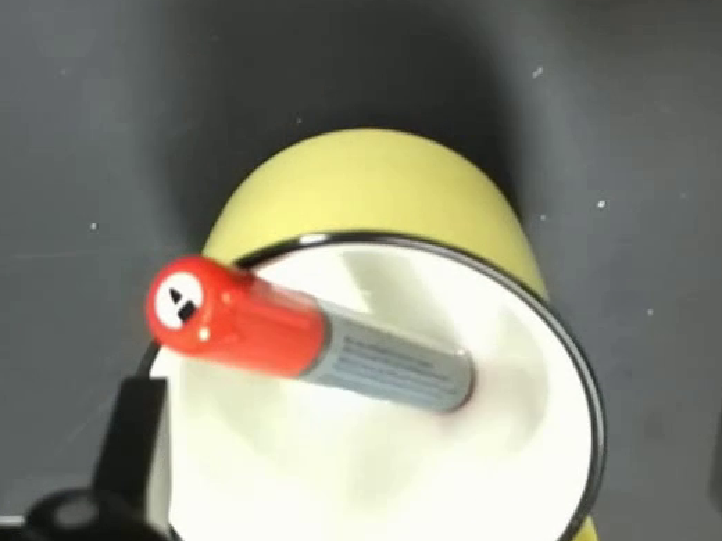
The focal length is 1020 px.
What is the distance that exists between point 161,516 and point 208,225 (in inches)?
5.95

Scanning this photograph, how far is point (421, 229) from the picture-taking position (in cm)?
19.8

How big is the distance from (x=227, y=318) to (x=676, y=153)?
14.8cm

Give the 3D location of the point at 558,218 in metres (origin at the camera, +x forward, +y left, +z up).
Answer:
(0.277, -0.052, 0.014)

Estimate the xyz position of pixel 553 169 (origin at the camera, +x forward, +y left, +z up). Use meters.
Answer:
(0.272, -0.049, 0.026)

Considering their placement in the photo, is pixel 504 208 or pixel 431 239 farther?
pixel 504 208

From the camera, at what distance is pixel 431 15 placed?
0.255m

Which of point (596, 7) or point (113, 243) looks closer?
point (596, 7)

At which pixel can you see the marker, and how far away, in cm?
(325, 340), 19.7 cm

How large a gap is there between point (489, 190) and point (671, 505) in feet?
0.418

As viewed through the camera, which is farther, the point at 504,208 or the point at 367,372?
the point at 504,208

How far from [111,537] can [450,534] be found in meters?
0.129

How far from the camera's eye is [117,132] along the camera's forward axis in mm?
269

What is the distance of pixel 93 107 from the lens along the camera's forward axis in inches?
10.46

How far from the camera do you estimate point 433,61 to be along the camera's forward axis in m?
0.260

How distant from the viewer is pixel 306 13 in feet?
0.837

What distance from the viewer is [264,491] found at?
0.222m

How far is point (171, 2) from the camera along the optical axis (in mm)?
254
